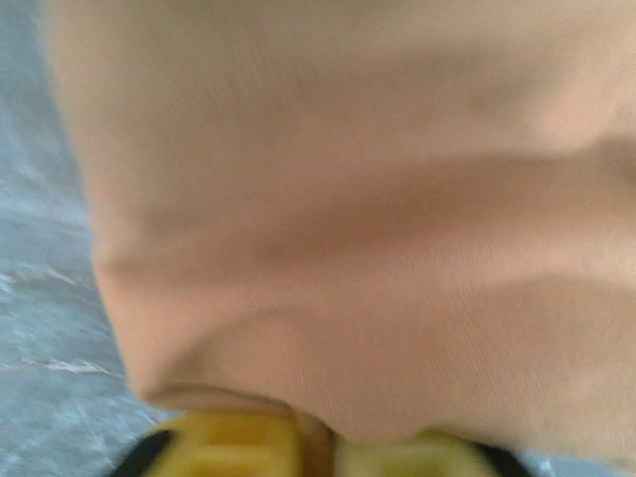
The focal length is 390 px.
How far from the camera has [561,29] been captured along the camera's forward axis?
0.209ft

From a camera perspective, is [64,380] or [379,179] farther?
[64,380]

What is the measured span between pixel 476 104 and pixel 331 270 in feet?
0.134

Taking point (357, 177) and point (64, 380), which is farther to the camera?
point (64, 380)

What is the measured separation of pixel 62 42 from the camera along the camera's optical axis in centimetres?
6.5

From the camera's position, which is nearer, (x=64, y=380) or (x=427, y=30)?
(x=427, y=30)

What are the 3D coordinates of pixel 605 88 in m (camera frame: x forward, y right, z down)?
(0.068, 0.052, -0.027)

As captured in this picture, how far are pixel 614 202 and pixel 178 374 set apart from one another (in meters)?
0.095

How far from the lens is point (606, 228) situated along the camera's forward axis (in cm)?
7.7

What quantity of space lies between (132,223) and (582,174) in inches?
3.45

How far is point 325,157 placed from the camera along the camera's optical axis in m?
0.072

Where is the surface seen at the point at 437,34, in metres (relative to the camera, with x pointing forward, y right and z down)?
(0.063, 0.020, -0.034)

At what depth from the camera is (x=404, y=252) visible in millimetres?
78

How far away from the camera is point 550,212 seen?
2.99 inches

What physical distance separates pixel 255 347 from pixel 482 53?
69 millimetres

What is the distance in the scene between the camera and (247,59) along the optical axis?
0.215ft

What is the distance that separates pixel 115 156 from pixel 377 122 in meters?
0.048

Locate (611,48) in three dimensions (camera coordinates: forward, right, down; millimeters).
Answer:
(65, 50, -32)

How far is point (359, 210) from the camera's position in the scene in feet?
0.247

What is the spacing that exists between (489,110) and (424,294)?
37mm

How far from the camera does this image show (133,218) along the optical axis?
0.075m
